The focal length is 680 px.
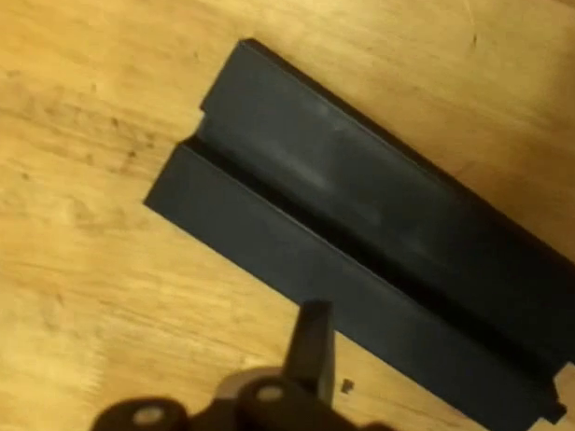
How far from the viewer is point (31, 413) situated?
0.286 meters

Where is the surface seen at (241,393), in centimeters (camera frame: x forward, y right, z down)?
(11.6, -0.7, 3.0)

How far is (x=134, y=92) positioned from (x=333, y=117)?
6.7 centimetres

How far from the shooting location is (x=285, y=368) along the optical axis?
0.126 meters

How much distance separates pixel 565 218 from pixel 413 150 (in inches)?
2.15

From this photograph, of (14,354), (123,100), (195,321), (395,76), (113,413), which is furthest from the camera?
(14,354)

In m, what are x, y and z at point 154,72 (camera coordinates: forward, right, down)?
(0.229, -0.041, -0.046)

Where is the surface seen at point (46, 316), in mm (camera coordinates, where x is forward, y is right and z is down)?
(268, -87, 38)

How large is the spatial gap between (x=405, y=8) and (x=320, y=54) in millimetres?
30

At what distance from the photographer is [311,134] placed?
0.704 ft

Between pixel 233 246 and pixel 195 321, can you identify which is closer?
pixel 233 246

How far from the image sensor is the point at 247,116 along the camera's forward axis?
218 millimetres

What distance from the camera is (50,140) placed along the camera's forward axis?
244 millimetres

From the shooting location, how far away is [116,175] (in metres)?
0.243

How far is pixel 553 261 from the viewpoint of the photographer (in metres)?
0.210

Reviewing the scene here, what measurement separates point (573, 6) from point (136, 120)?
14.2cm

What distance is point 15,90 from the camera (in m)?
0.242

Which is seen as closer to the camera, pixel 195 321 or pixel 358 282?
pixel 358 282

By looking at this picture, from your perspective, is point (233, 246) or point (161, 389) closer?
point (233, 246)

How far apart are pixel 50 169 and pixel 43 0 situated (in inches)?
2.15

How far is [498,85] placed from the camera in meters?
0.206

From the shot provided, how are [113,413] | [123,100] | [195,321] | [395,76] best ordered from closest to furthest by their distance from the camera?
[113,413] < [395,76] < [123,100] < [195,321]
